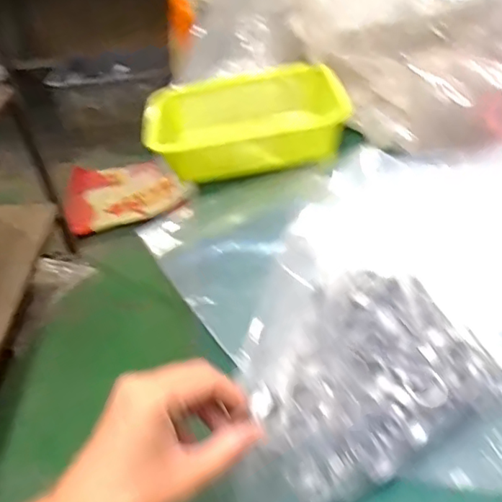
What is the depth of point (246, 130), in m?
0.777
